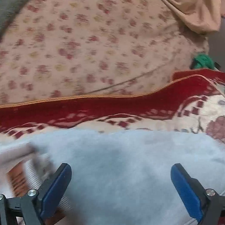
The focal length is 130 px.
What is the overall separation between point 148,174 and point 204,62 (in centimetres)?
64.2

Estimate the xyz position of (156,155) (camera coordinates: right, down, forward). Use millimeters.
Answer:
(71, 69, 196)

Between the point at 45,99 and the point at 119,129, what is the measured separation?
239 millimetres

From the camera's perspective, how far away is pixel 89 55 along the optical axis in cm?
39.5

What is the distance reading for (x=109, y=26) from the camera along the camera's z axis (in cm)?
40.2

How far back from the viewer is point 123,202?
0.133 metres

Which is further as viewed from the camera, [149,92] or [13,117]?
[149,92]

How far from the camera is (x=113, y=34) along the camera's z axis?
41.9 cm

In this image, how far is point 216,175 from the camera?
0.511 feet

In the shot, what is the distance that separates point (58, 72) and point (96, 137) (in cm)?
26.4

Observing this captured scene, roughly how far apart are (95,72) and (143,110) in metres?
0.196

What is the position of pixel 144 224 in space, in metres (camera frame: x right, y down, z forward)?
(0.037, 0.133, 0.113)

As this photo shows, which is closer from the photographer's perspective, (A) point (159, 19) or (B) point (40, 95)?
(B) point (40, 95)

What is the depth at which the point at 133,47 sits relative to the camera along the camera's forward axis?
0.454m

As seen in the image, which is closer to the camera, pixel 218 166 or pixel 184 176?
pixel 184 176

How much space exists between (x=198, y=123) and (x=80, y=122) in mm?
353

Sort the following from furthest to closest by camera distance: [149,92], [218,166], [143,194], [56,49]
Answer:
[149,92] → [56,49] → [218,166] → [143,194]

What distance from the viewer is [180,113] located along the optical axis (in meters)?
0.405

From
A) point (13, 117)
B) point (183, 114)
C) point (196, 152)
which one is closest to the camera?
point (196, 152)

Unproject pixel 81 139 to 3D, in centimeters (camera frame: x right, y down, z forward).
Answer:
(-5.0, 4.2, 20.6)

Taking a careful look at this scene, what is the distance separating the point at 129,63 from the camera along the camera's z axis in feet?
1.448

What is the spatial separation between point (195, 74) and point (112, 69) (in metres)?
0.332

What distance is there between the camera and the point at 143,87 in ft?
1.539
